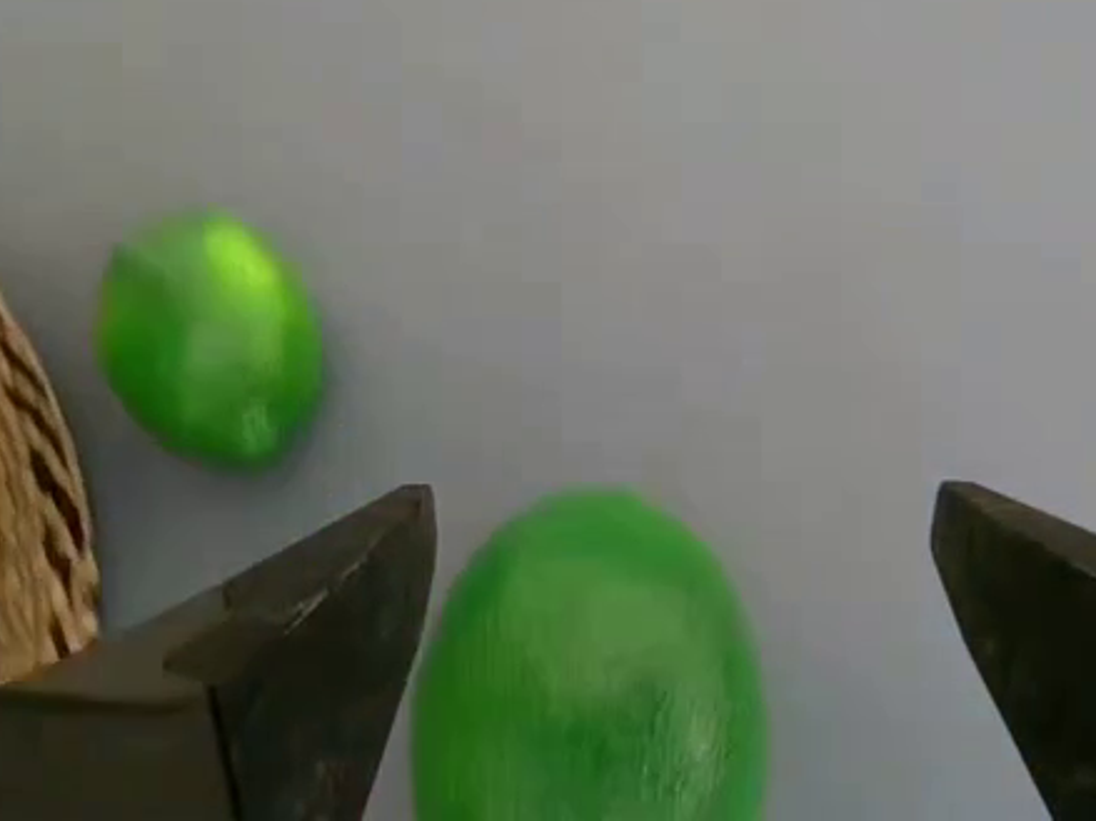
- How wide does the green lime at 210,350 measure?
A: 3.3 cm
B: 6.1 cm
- B
